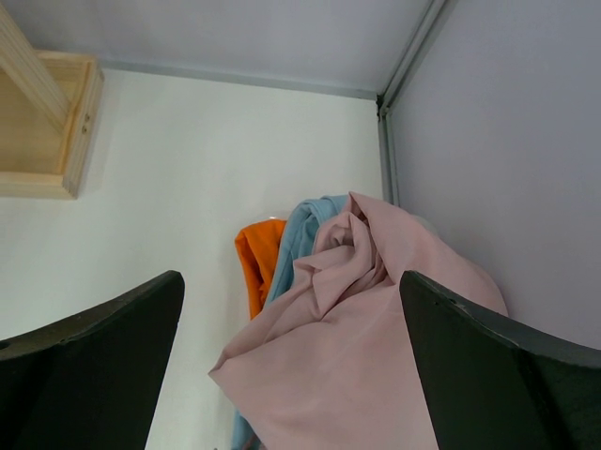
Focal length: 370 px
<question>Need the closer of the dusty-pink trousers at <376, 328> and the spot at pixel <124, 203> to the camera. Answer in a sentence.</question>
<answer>From the camera's viewpoint, the closer of the dusty-pink trousers at <376, 328> and the spot at pixel <124, 203> is the dusty-pink trousers at <376, 328>.</answer>
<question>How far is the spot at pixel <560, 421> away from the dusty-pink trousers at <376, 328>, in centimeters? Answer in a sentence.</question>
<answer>A straight line from the spot at pixel <560, 421> to the dusty-pink trousers at <376, 328> would be 22.2 cm long.</answer>
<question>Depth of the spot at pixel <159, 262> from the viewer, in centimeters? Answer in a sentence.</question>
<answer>Relative to the camera, the spot at pixel <159, 262> sits at a depth of 53.8 cm.</answer>
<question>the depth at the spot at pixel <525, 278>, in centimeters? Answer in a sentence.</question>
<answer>From the viewpoint of this photo, the spot at pixel <525, 278> is 37.5 cm away.</answer>
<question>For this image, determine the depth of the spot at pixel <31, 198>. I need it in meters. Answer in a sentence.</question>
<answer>The range from the camera to the spot at pixel <31, 198> is 0.544 m.</answer>
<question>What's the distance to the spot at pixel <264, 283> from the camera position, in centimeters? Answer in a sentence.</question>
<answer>From the lens, the spot at pixel <264, 283> is about 41.9 cm away.</answer>
